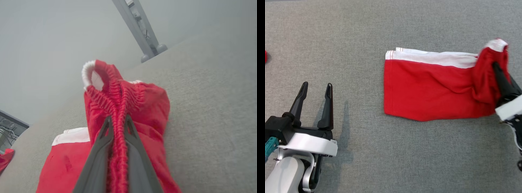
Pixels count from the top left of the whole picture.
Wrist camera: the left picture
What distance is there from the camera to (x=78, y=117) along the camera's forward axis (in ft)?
0.994

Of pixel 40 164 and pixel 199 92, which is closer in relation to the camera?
pixel 199 92

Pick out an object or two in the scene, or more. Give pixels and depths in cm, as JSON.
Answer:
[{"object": "ribbed waistband", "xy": [116, 96], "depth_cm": 10.4}]

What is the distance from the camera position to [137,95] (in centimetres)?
11.5

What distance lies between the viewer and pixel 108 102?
100 mm

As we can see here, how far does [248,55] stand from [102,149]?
0.204 meters

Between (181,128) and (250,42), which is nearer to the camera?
(181,128)

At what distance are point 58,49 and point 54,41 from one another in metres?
0.036

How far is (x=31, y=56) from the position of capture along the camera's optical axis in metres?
0.579

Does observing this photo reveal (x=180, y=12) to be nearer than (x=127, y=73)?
No

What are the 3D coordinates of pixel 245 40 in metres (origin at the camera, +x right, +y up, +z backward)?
(0.157, 0.074, -0.190)

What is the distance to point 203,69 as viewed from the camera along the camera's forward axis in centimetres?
19.5

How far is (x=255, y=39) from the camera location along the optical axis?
183mm

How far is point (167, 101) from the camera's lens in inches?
5.63

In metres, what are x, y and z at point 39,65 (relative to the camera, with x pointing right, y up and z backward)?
(-0.431, 0.152, -0.609)

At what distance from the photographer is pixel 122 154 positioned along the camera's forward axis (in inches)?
2.75

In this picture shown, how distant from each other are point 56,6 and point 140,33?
32.2 centimetres
